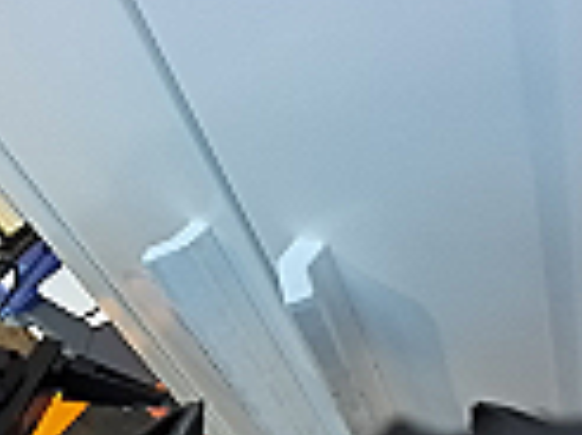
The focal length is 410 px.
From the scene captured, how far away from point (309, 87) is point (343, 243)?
5.7 cm

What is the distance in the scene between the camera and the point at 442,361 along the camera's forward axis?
0.503 feet

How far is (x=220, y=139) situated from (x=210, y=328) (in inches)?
4.19

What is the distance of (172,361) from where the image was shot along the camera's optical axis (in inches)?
18.87

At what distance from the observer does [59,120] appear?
23.8cm

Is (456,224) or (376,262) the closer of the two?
(456,224)

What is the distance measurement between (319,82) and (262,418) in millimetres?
204

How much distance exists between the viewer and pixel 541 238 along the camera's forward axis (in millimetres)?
99

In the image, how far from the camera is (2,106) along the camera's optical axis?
281 mm

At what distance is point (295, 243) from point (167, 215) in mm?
96

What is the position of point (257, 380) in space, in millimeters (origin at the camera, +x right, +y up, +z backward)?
(-19, -93, -232)

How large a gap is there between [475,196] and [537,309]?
0.04 m

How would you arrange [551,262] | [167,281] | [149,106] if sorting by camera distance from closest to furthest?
1. [551,262]
2. [149,106]
3. [167,281]

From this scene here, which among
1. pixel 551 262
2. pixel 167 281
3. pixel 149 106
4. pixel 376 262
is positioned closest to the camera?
pixel 551 262

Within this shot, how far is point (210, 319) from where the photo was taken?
8.30 inches

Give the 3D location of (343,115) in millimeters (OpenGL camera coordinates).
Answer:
(14, 27, -112)

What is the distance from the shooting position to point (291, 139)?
0.427ft

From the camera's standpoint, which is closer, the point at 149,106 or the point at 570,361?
the point at 570,361

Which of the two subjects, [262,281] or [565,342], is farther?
[262,281]

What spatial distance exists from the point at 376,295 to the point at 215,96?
3.59 inches

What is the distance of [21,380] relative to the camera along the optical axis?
9.52 inches

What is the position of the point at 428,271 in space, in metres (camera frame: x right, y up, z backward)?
(0.042, -0.017, -0.129)

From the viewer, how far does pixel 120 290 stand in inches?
16.30
